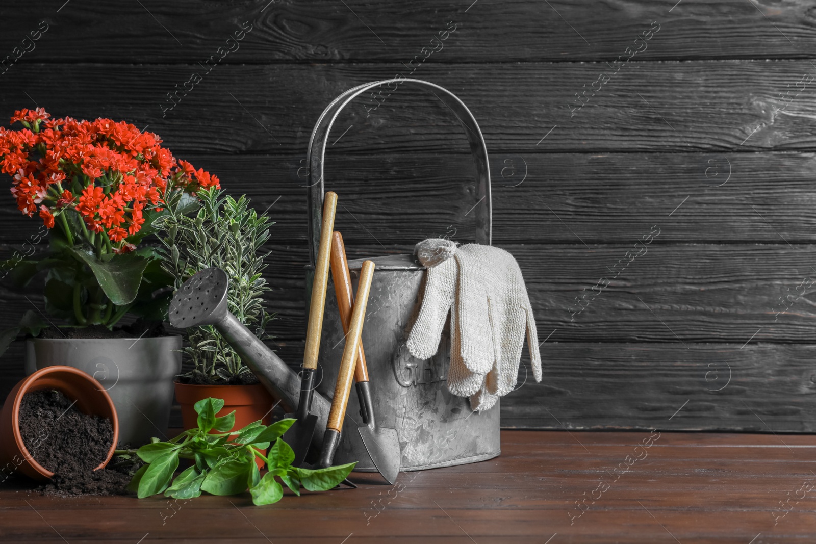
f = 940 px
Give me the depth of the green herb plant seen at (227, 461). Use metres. 0.831 metres
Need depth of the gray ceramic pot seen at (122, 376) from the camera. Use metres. 0.915 metres
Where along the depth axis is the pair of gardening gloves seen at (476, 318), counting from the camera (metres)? 0.909 metres
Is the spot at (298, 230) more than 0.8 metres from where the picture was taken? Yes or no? yes
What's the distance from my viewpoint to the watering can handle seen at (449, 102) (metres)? 1.021 metres
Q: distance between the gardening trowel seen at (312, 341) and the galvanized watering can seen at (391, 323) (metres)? 0.081 metres
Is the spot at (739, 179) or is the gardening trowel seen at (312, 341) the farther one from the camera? the spot at (739, 179)
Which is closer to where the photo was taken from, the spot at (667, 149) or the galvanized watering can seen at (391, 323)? the galvanized watering can seen at (391, 323)
